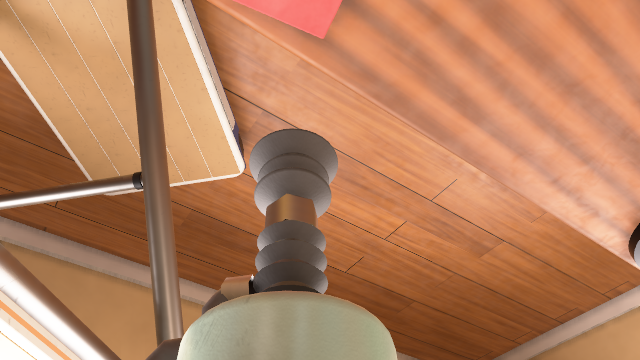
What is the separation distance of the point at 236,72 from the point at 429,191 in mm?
851

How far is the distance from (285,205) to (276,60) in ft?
4.189

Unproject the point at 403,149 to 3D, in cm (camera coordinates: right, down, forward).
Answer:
(29.5, -10.8, 156.2)

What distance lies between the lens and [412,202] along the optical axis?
68.62 inches

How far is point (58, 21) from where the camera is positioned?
1085 mm

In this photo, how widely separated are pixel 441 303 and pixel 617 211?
165.3cm

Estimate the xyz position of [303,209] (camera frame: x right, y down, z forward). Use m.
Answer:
(-0.004, 0.007, 0.104)

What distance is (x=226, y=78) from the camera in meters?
1.358

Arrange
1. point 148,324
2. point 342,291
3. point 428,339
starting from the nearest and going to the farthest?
point 148,324 → point 342,291 → point 428,339

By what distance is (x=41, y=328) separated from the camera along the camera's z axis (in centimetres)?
51.6

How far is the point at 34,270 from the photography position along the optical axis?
1717mm

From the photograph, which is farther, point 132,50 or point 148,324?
point 148,324

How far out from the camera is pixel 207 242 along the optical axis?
6.158ft

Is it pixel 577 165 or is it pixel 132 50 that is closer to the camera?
pixel 577 165

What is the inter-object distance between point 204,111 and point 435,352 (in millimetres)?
2056

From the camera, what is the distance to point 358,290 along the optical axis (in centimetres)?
214.4

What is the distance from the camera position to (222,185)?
1.658 meters

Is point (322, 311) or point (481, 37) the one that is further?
point (481, 37)

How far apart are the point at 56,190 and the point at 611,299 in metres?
2.500

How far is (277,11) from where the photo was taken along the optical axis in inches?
17.19

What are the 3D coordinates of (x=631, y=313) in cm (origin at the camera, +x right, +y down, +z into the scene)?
(152.7, 65.4, 216.7)

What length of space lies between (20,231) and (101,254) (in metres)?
0.309

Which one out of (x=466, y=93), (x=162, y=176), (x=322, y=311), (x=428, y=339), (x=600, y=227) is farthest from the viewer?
(x=428, y=339)
